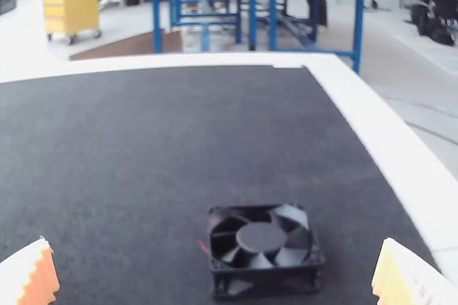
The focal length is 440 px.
The camera's distance to the cooling fan comes out to 36 cm.
Side to side, the width of the cooling fan is about 9 cm.
